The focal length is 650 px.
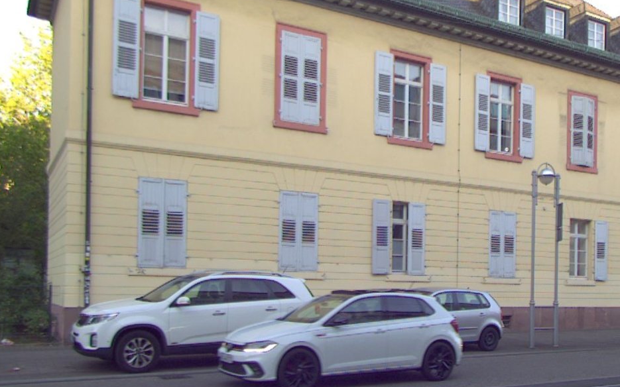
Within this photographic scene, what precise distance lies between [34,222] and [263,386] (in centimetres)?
1755

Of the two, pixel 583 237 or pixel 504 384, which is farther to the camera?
pixel 583 237

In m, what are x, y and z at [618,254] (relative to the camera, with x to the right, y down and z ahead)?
(11.18, 2.05, 22.70)

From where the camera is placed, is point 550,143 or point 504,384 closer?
point 504,384

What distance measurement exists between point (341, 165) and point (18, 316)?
9464 mm

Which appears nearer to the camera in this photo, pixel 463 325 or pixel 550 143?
pixel 463 325

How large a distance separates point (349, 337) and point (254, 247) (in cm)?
743

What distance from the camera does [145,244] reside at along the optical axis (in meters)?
15.7

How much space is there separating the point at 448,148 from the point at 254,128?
243 inches

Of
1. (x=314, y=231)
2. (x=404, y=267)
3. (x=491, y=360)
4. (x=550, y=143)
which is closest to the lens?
(x=491, y=360)

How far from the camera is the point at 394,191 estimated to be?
1879 centimetres

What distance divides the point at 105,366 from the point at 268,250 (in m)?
6.17

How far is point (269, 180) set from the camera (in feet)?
56.3

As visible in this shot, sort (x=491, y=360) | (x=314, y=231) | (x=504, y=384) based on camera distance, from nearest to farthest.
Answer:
(x=504, y=384) → (x=491, y=360) → (x=314, y=231)

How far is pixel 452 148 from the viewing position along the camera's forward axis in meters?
19.8

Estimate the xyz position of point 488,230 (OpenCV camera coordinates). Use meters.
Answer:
(5.60, 1.09, 20.12)

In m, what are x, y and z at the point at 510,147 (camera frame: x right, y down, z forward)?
(6.52, -1.44, 20.96)

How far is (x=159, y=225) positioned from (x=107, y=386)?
6.64 meters

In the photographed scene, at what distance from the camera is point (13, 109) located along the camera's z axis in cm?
3494

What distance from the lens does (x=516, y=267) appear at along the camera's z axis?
67.3 feet

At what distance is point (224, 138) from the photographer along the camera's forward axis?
16.8 metres

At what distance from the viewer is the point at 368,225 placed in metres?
18.3

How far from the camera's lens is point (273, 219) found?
1711cm
